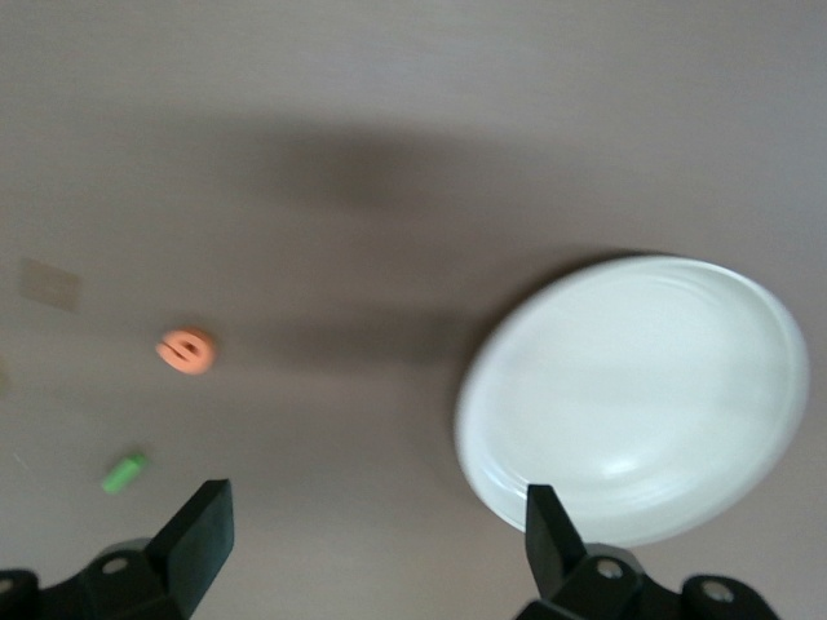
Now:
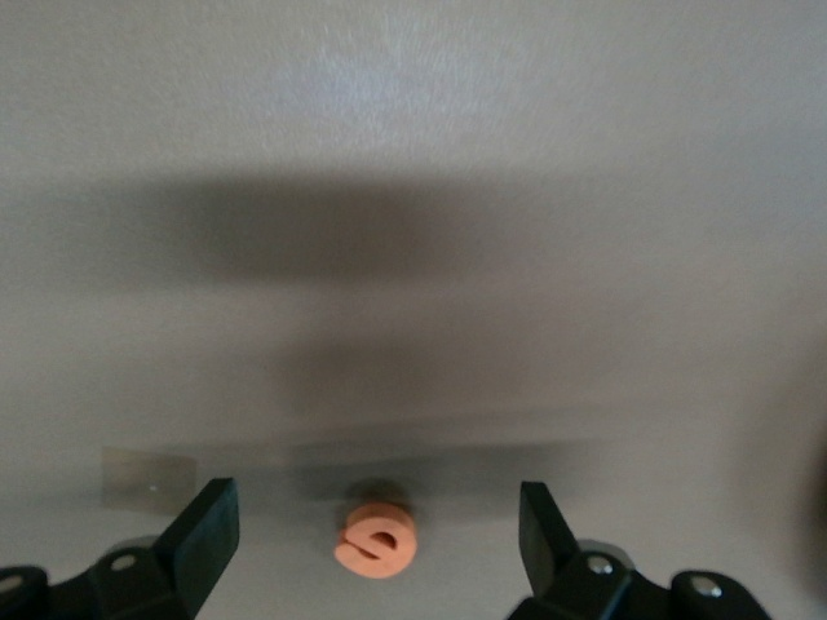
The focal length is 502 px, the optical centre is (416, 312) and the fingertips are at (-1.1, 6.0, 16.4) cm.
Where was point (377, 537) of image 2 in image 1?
[185, 345]
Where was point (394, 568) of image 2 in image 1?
[194, 367]
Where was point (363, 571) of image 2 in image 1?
[175, 364]
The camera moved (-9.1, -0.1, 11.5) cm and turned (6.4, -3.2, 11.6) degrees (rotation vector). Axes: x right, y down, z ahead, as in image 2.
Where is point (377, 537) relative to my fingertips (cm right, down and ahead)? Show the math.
Match in image 1: (185, 345)
Lens distortion: small
With the camera's turn undone = (185, 345) rotated by (-6.4, 3.2, -11.6) degrees = (231, 443)
Parallax in x = 231 - 377 = -146 px
Pixels from centre = 231 - 416 = -185 px
Depth = (focal length * move right - pixels from centre * move ahead) / parallax = (502 * (-9.1) - (-185) * 11.5) / (-146) = (-4568.2 - (-2127.5)) / (-146) = -2440.7 / (-146) = 16.7 cm
Right of the camera = (x - centre x) * depth / focal length = (377 - 416) * 16.7 / 502 = -1.3 cm
Down from the camera = (y - centre y) * depth / focal length = (537 - 312) * 16.7 / 502 = 7.5 cm
Offset = (right, down, depth) - fingertips = (-1.3, 7.5, 16.7) - (-1.1, 6.0, 16.4) = (-0.2, 1.5, 0.3) cm
Is that point where the fingertips would close? maybe
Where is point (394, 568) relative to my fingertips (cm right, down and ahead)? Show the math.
Match in image 1: (194, 367)
Lens distortion: small
With the camera's turn undone = (194, 367) rotated by (-6.4, 3.2, -11.6) degrees = (243, 464)
Parallax in x = 243 - 394 = -151 px
Pixels from centre = 243 - 416 = -173 px
Depth = (focal length * move right - pixels from centre * move ahead) / parallax = (502 * (-9.1) - (-173) * 11.5) / (-151) = (-4568.2 - (-1989.5)) / (-151) = -2578.7 / (-151) = 17.1 cm
Right of the camera = (x - centre x) * depth / focal length = (394 - 416) * 17.1 / 502 = -0.7 cm
Down from the camera = (y - centre y) * depth / focal length = (568 - 312) * 17.1 / 502 = 8.7 cm
Offset = (right, down, depth) - fingertips = (-0.7, 8.7, 17.1) - (-1.1, 6.0, 16.4) = (0.4, 2.7, 0.7) cm
Is that point where the fingertips would close? no
